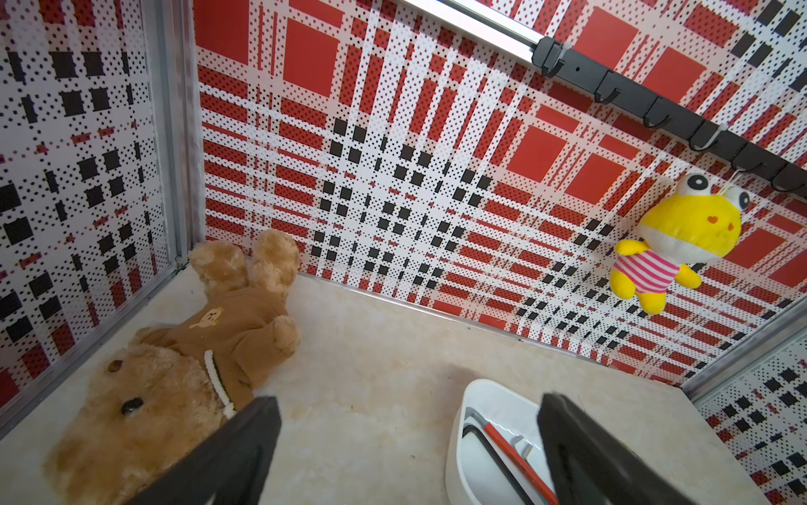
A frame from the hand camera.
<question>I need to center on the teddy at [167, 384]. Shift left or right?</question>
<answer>left</answer>
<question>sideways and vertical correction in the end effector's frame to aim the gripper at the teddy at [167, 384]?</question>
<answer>left: 21.3 cm, down: 12.6 cm</answer>
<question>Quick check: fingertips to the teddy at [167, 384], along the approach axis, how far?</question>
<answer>about 11.1 cm</answer>
